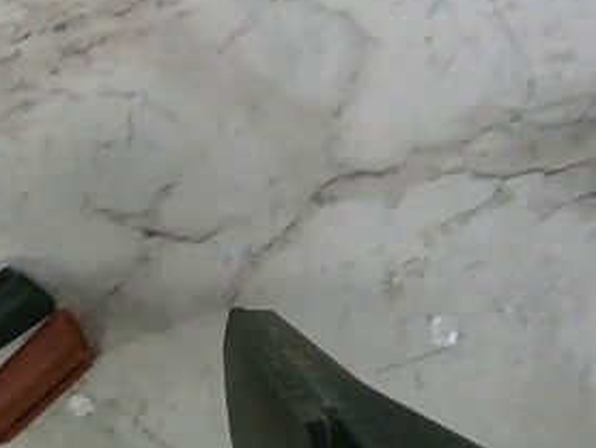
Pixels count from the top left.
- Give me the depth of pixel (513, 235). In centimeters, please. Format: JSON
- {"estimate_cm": 20.8}
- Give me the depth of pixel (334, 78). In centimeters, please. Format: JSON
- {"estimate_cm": 20.2}
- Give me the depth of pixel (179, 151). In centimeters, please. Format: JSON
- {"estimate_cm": 20.3}
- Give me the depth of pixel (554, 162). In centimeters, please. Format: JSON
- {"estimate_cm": 20.6}
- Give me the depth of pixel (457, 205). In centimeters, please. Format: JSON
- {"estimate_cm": 20.7}
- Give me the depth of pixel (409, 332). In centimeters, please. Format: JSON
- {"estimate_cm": 21.0}
